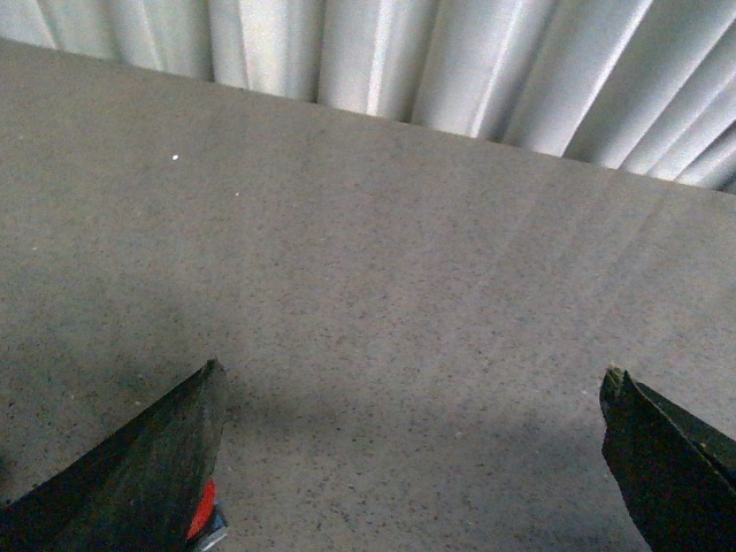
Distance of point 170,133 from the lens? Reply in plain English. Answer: From the lens, point 170,133 is about 0.517m away.
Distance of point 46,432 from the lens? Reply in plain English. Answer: From the lens, point 46,432 is about 0.280m away.
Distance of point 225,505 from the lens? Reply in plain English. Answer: From the lens, point 225,505 is about 0.268m away.
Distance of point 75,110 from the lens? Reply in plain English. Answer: From the lens, point 75,110 is about 0.517m away.
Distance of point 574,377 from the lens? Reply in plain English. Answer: From the lens, point 574,377 is about 0.377m away.
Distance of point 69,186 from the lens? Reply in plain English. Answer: From the lens, point 69,186 is about 0.432m away.
